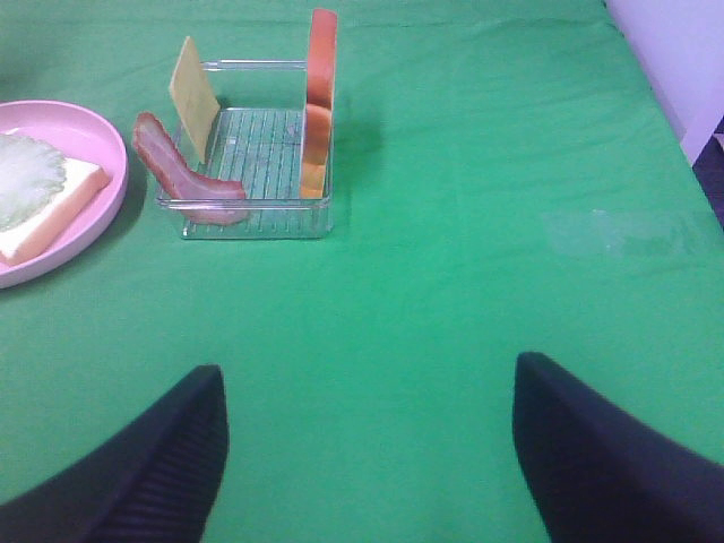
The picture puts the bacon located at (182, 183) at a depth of 44.7 cm.
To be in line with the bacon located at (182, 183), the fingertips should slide 13.4 cm left.
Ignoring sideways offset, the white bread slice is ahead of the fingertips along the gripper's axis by 31.2 cm.
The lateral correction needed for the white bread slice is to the left.
